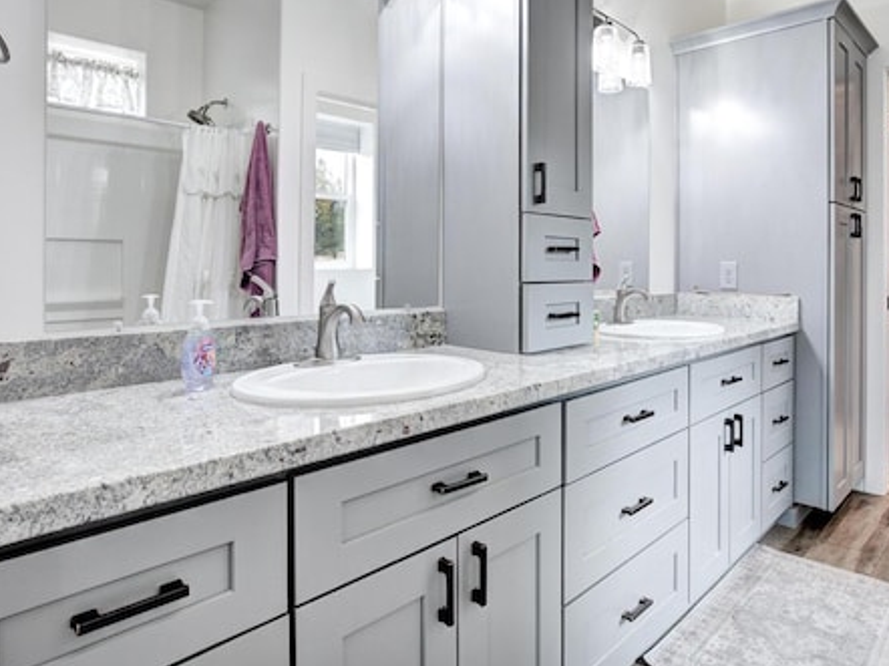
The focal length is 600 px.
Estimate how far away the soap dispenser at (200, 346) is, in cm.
112.2
